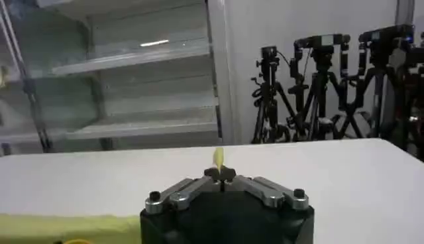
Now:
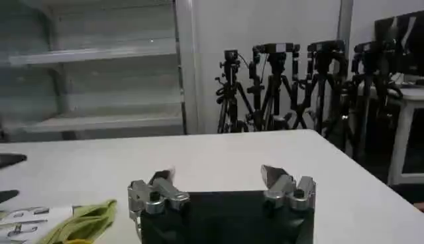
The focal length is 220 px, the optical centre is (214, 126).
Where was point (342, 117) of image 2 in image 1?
[410, 118]
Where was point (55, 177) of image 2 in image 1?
[80, 197]
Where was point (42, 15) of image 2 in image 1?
[82, 26]
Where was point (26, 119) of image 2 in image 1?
[68, 126]
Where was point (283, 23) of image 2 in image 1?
[328, 13]
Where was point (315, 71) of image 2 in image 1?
[369, 65]
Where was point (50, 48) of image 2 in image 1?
[89, 56]
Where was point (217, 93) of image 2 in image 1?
[254, 95]
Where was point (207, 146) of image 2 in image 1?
[249, 161]
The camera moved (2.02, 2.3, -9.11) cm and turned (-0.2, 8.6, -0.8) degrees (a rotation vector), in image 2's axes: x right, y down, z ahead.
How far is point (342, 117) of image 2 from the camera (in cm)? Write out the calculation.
Same point in image 1: (410, 118)
Lens distortion: small
With the camera's turn undone = (410, 118) rotated by (0.2, -8.6, 0.8) degrees = (358, 120)
Disparity in x = 358 − 342 = 16 px
Pixels from centre = 358 − 214 = 144 px
Depth = (focal length × move right − pixels from centre × move ahead) / disparity = (220 × 2.02 − 144 × (-9.11)) / 16 = (444.4 − (-1311.84)) / 16 = 1756.24 / 16 = 109.8 cm
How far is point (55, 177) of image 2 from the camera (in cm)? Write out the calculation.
Same point in image 1: (80, 197)
Lens distortion: small
With the camera's turn undone = (80, 197) rotated by (0.2, -8.6, 0.8) degrees = (29, 202)
Disparity in x = 29 − 55 = -26 px
Pixels from centre = 29 − 214 = -185 px
Depth = (focal length × move right − pixels from centre × move ahead) / disparity = (220 × 2.02 − (-185) × (-9.11)) / (-26) = (444.4 − 1685.35) / (-26) = -1240.95 / (-26) = 47.7 cm
